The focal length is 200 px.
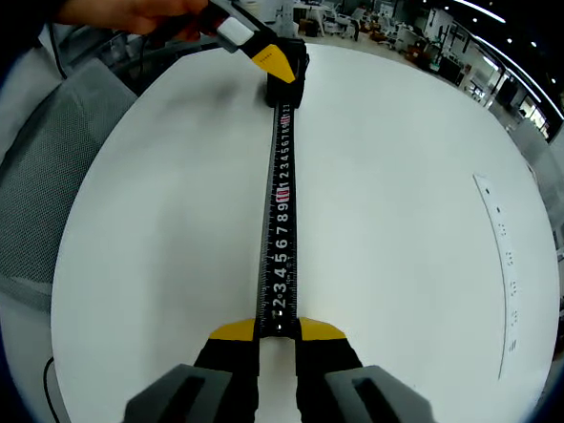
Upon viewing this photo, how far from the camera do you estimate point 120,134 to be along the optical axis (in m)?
0.226

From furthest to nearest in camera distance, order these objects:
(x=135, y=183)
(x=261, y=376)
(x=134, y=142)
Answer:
(x=134, y=142) > (x=135, y=183) > (x=261, y=376)

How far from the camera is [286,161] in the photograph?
17.0 cm

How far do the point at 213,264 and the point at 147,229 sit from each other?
2.95 inches

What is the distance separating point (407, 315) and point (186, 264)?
17.8cm

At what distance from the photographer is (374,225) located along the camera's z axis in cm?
15.5

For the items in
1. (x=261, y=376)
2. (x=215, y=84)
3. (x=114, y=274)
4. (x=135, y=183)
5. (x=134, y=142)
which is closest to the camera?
(x=261, y=376)

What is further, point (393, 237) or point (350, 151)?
point (350, 151)

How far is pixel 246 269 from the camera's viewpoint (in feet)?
0.454

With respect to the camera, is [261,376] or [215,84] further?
[215,84]

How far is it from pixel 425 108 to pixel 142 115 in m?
0.489

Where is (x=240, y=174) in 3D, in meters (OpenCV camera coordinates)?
(-0.038, -0.034, 0.178)

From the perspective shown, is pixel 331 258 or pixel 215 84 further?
pixel 215 84

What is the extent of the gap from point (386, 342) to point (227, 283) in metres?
0.127

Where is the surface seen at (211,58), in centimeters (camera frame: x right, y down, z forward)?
(-16.2, -35.9, 35.0)

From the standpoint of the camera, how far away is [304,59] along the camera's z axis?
176 mm

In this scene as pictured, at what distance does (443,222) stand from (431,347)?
12.1cm

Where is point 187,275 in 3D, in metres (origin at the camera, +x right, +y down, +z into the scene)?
(-0.071, 0.047, 0.135)

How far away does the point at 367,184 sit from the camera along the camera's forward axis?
174mm

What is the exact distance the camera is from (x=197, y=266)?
13.8 cm

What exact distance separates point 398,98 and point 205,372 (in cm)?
40.4

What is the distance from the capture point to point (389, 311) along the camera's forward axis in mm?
122

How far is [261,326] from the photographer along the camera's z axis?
105 mm
